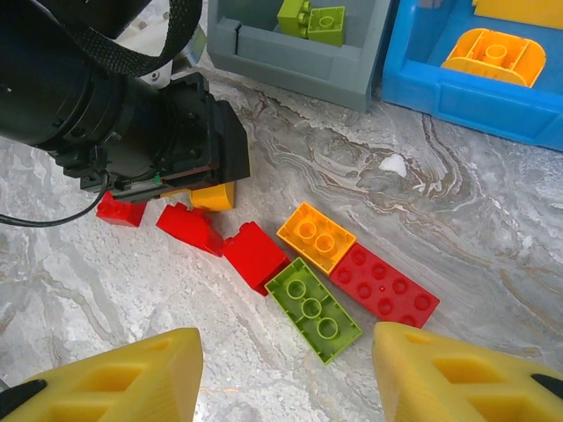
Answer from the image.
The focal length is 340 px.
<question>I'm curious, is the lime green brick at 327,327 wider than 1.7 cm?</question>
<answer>Yes</answer>
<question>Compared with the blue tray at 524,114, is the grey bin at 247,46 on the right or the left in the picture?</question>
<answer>Left</answer>
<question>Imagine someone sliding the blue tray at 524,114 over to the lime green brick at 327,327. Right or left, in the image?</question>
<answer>Left</answer>
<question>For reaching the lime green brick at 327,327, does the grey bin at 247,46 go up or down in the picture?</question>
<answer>Down</answer>
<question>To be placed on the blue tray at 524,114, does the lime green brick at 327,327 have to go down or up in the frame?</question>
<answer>Up</answer>
